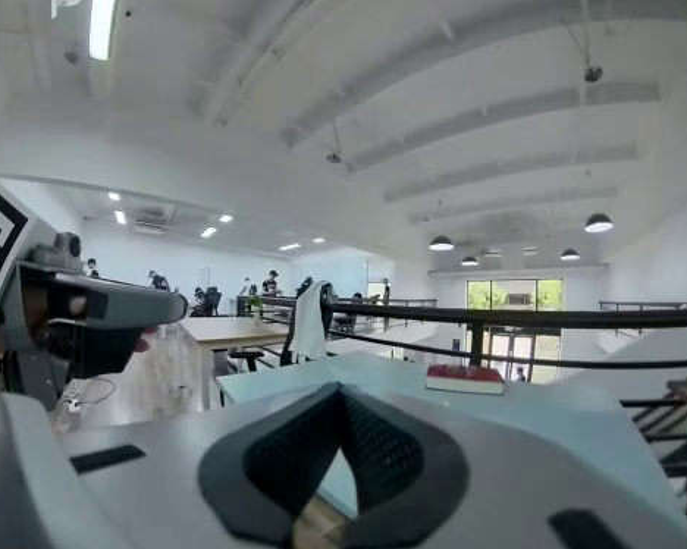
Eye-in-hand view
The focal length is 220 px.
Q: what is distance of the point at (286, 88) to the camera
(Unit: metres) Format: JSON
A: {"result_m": 2.30}
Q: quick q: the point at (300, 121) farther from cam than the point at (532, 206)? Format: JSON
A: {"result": false}
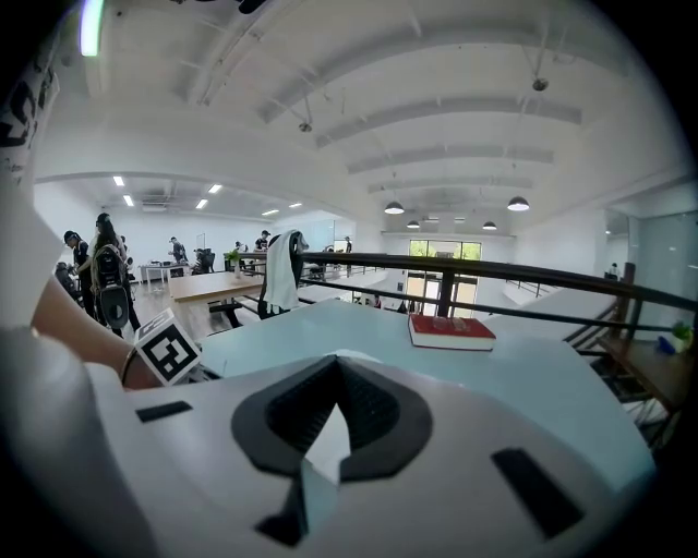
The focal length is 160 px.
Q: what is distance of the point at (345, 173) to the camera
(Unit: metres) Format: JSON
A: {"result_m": 4.40}
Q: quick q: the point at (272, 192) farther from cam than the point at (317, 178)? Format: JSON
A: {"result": false}
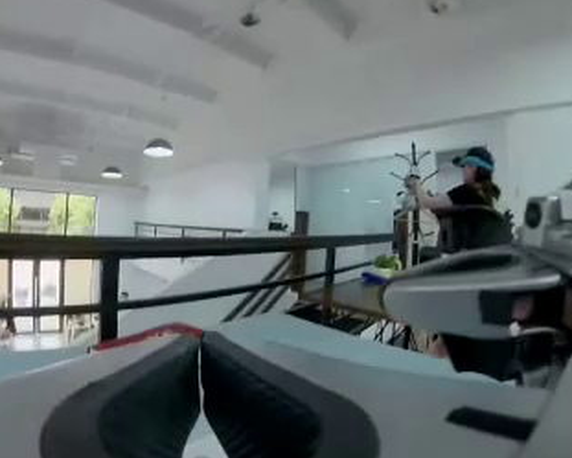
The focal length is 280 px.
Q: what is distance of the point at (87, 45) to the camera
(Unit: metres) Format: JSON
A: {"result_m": 2.85}
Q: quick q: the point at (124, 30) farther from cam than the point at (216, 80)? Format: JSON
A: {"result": false}
